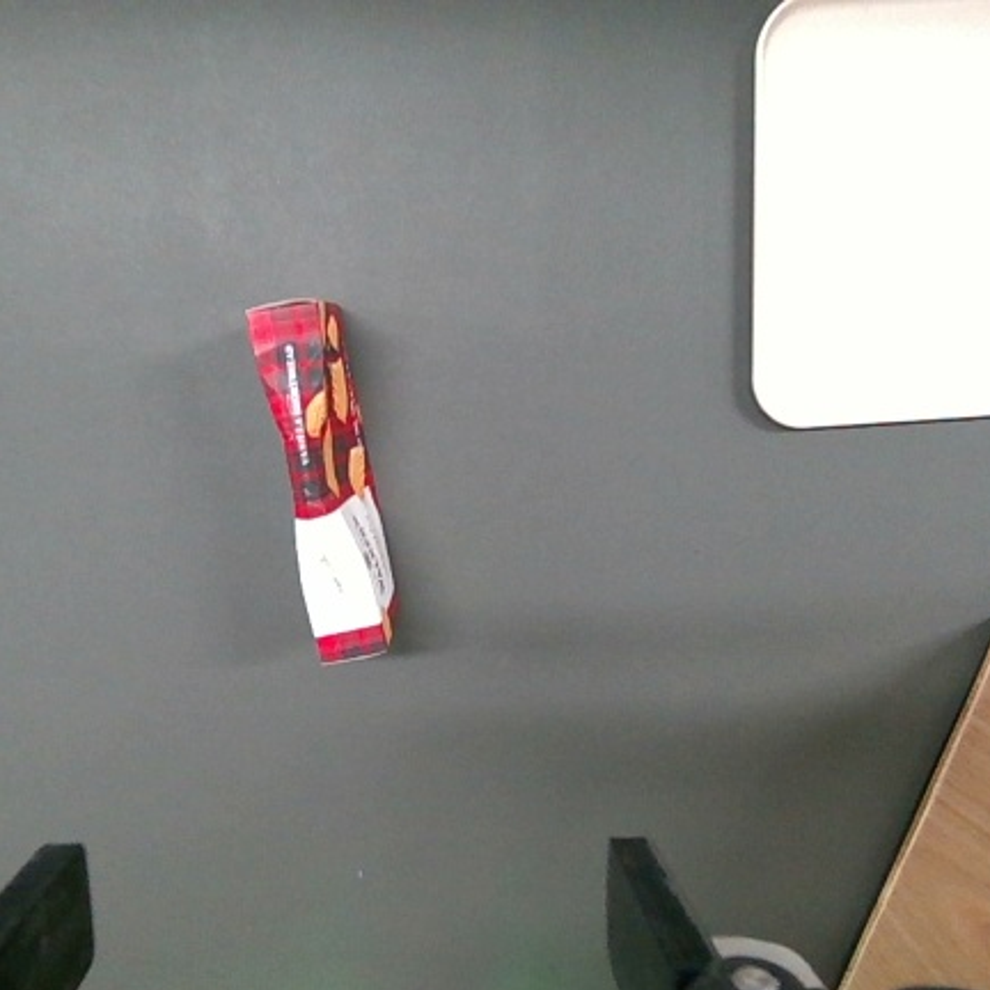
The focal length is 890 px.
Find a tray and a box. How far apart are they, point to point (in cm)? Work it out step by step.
Tray: pixel (949, 207), depth ≈ 57.2 cm
Box: pixel (328, 482), depth ≈ 52.2 cm
Gap across the image ≈ 43.8 cm
Depth gap = 57.2 - 52.2 = 5.0 cm
Total distance = √(gap across the image² + depth gap²) = √(43.8² + 5.0²) = 44.1 cm
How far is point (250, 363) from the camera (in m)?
0.60
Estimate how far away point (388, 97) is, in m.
0.56
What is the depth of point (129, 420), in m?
0.61
